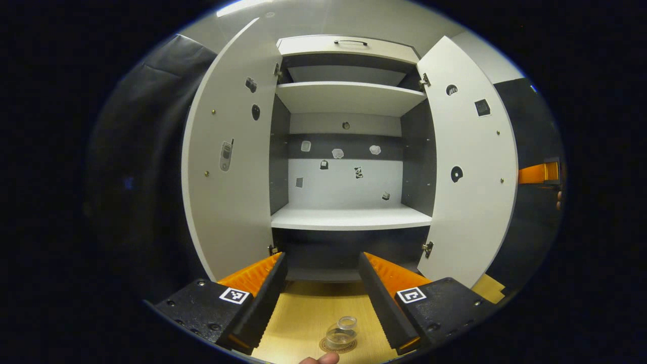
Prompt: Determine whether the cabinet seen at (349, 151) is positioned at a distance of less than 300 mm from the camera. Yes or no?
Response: no

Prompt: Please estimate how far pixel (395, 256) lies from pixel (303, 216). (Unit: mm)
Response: 369 mm

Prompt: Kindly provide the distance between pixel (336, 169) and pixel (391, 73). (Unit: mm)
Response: 533 mm

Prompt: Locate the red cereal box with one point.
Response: not in view

